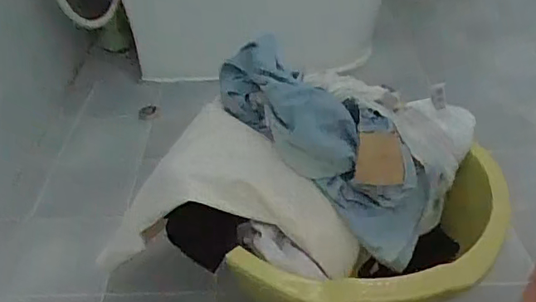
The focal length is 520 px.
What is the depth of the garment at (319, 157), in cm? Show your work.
Opposite edges: (232, 56), (418, 239)
True span: about 32.4 cm
Span in pixels = sqrt((418 - 232)^2 + (239 - 56)^2) = 261 px
Depth = focal length * true span / span in pixels = 520 * 32.4 / 261 = 64.6 cm
